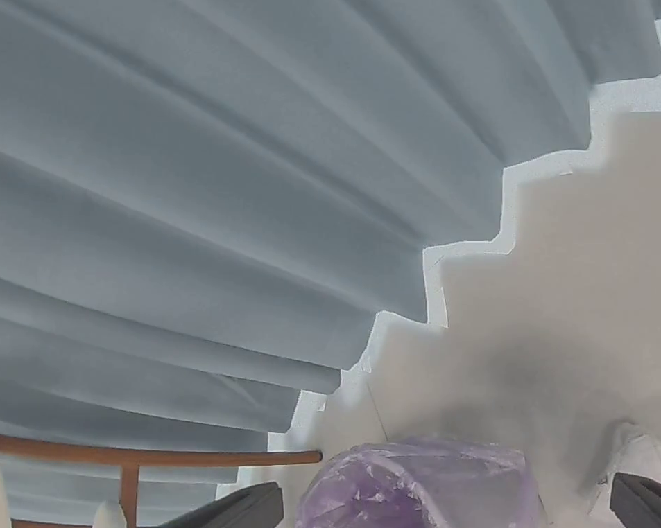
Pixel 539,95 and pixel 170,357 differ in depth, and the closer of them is pixel 539,95.
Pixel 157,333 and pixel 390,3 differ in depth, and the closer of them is pixel 390,3.
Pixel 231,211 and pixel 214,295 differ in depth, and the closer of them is pixel 231,211.
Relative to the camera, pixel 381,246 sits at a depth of 0.586 m.
